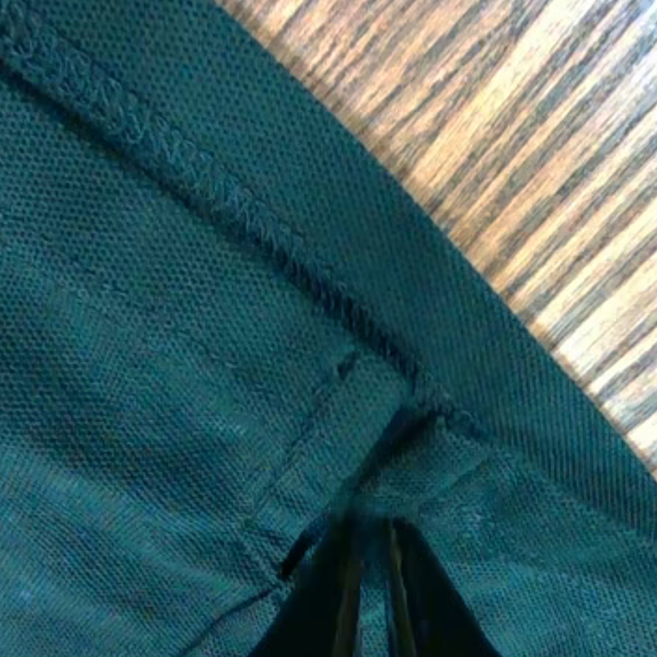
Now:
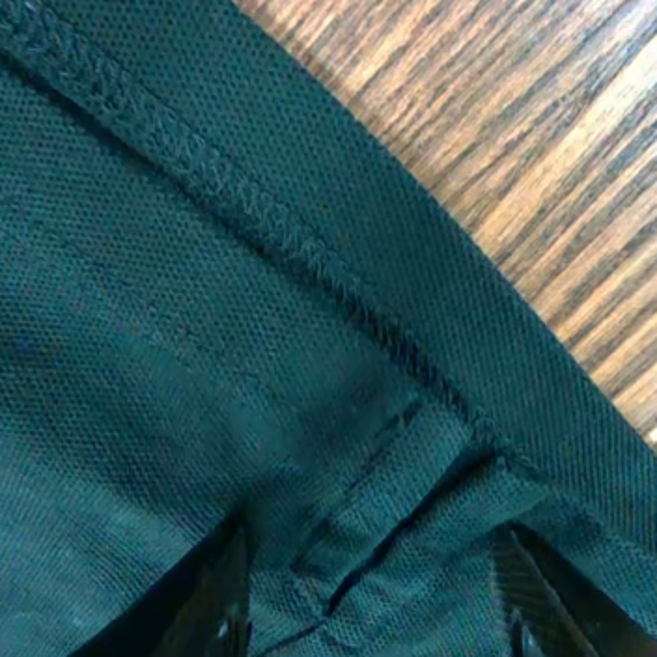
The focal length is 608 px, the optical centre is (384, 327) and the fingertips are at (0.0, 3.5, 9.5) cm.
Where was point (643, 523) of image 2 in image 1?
[586, 478]
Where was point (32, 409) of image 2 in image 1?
out of view
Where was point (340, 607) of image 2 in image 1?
[296, 571]
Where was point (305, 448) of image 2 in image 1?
[242, 407]
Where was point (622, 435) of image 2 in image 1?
[561, 388]
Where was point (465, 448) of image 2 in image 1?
[405, 403]
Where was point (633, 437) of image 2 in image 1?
[573, 390]
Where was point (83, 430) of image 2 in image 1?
[12, 393]
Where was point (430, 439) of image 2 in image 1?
[367, 392]
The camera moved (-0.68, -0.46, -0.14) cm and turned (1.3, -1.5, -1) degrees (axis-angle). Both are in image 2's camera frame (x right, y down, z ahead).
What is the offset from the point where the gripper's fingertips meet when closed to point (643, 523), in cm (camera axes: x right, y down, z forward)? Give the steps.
Same point in image 1: (586, 478)
Lens distortion: small
Without the rotation = (586, 478) rotated by (-1.3, 1.5, 1) degrees = (602, 498)
Shift in x = 602 − 643 = -41 px
Pixels from centre = 602 − 384 = 218 px
Depth = (focal length × move right − pixels from centre × move ahead) ÷ shift = (608 × (-0.68) − 218 × (-0.14)) ÷ (-41) = (-413.44 − (-30.52)) ÷ (-41) = -382.92 ÷ (-41) = 9.3 cm
Right of the camera = (x − centre x) × depth ÷ focal length = (643 − 384) × 9.3 ÷ 608 = 4.0 cm
Down from the camera = (y − centre y) × depth ÷ focal length = (523 − 327) × 9.3 ÷ 608 = 3.0 cm
Offset = (right, down, depth) − fingertips = (4.0, 3.0, 9.3) − (0.0, 3.5, 9.5) = (4.0, -0.5, -0.2) cm
Between the fingers? maybe
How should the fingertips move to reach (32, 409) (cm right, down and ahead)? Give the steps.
Same point in image 1: out of view, so can't triangulate
Depth ≈ 9.1 cm
Right of the camera = (x − centre x) × depth ÷ focal length = (32 − 384) × 9.1 ÷ 608 = -5.3 cm
Down from the camera = (y − centre y) × depth ÷ focal length = (409 − 327) × 9.1 ÷ 608 = 1.2 cm
Offset = (right, down, depth) − fingertips = (-5.3, 1.2, 9.1) − (0.0, 3.5, 9.5) = (-5.3, -2.3, -0.4) cm
Between the fingers? no
